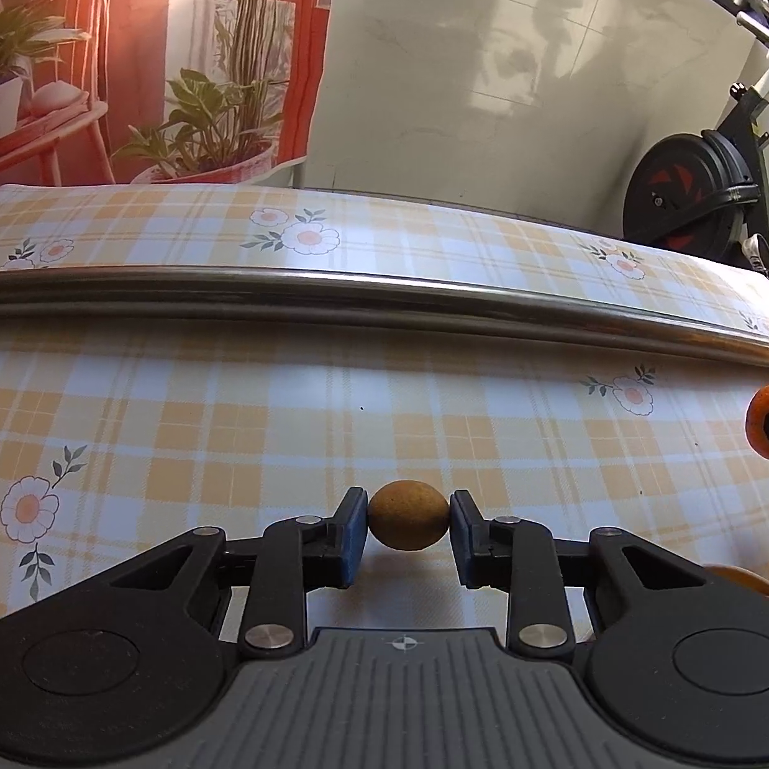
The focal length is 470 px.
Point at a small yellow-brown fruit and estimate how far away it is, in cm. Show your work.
Pixel: (409, 515)
Opposite edges: (409, 480), (409, 551)
Size in the image = 551 - 480 = 71 px
True size ≈ 2.2 cm
Distance = focal length * true size / size in the image = 470 * 2.2 / 71 = 14.6 cm
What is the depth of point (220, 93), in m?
0.699
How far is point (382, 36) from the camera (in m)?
0.936
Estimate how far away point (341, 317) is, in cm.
23.3
